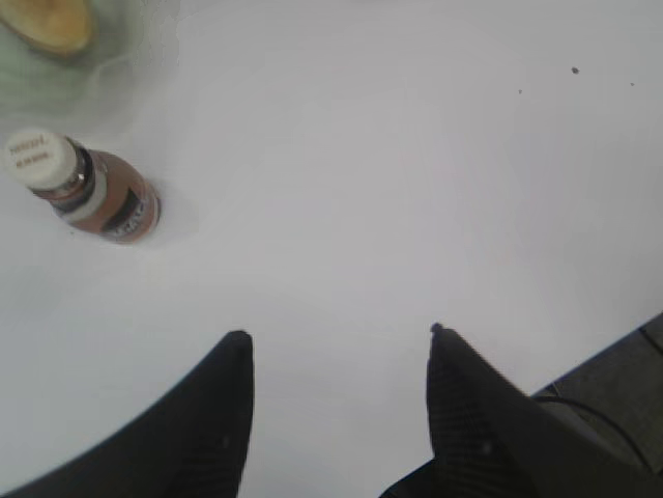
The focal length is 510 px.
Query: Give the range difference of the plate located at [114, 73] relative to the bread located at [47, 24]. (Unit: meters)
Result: 0.060 meters.
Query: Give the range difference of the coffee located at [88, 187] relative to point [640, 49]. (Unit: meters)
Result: -0.192 meters.
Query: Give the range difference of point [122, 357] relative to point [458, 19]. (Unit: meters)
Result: -0.070 meters.
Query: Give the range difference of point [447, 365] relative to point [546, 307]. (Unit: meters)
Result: -0.350 meters.
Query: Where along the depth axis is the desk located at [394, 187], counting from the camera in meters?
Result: 0.452 meters.
